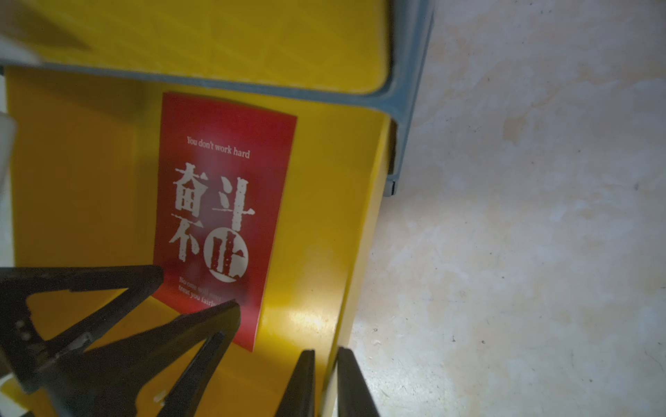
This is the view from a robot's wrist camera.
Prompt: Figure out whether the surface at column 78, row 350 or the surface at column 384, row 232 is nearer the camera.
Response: It looks like the surface at column 78, row 350 is nearer.

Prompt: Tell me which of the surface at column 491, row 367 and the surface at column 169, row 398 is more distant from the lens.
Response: The surface at column 491, row 367, it's more distant.

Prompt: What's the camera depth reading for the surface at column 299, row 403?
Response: I'd say 2.6 inches.

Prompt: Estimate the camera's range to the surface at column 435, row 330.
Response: I'd estimate 7.4 inches.

